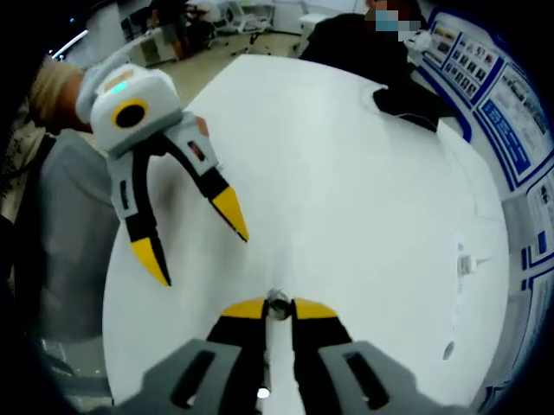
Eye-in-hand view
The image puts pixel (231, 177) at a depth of 227 millimeters.
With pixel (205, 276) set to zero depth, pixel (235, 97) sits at 112 millimeters.
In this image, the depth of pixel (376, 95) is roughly 323 millimeters.
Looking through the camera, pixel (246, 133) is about 257 millimeters away.
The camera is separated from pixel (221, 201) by 142 millimeters.
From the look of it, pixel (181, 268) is 181 millimeters from the camera.
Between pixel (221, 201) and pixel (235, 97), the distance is 265 millimeters.
